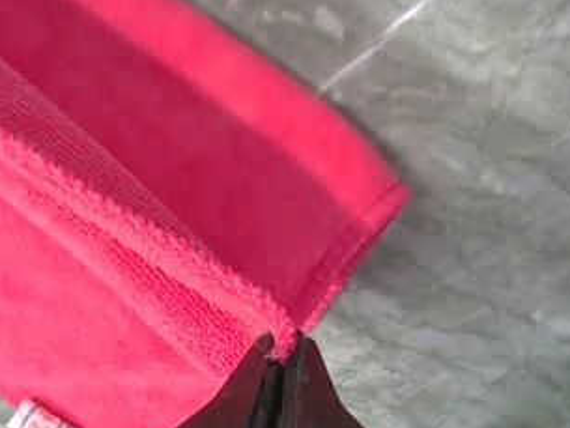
I'm trying to figure out if the spot at pixel x=157, y=413 or the spot at pixel x=484, y=212 is closer to the camera. Which? Reply in plain English.
Answer:
It's the spot at pixel x=484, y=212.
camera to the spot at pixel x=363, y=47 distance pls
Use m. Reply in plain English.
Answer:
Roughly 0.186 m.
Tell me if the spot at pixel x=270, y=124 is beyond 0.1 m from the camera.
Answer:
yes
Tell me how far it is between the spot at pixel x=105, y=142 and the spot at pixel x=197, y=311. Use m. Reply in plain English.
Answer:
0.053 m or so.
how far is it the spot at pixel x=484, y=212 to the spot at pixel x=363, y=47
Use m. Reply in plain English.
Answer:
That's roughly 0.054 m.
how far is the spot at pixel x=499, y=335 from the spot at pixel x=157, y=413 in real life
Use m. Reply in plain English.
Answer:
approx 0.116 m
